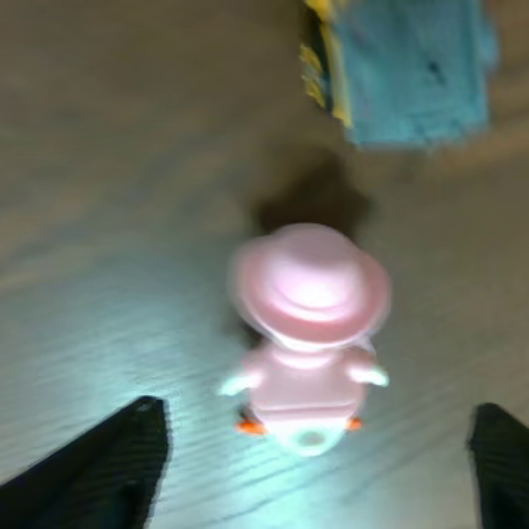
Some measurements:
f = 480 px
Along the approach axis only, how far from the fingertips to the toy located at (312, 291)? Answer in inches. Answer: 3.7 in.
